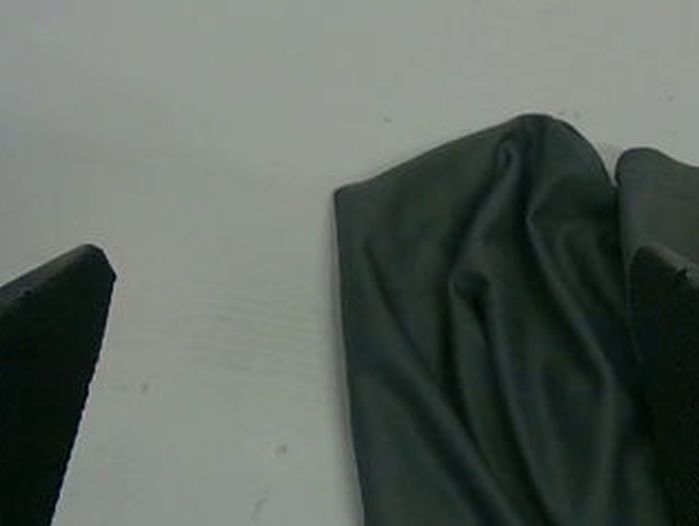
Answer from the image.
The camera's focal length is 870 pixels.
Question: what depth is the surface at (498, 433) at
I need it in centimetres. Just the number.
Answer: 35.9

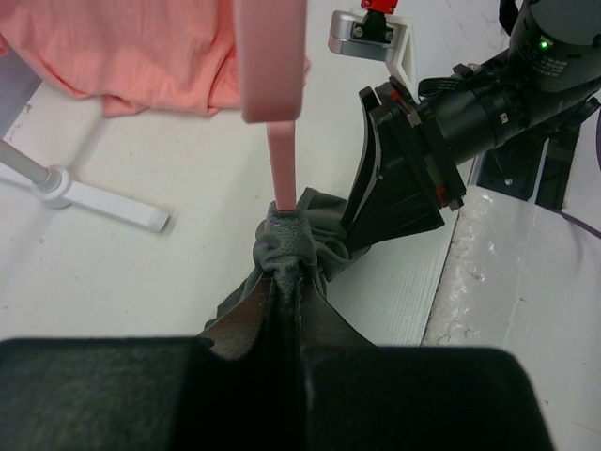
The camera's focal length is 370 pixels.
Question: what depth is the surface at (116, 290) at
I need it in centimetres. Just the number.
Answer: 49.2

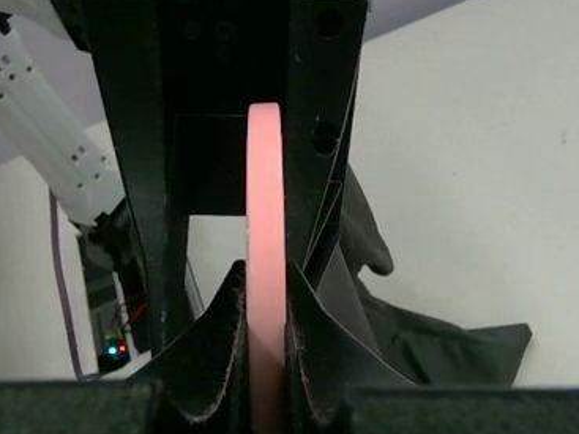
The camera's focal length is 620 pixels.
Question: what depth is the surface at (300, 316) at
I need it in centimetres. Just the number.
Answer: 10.8

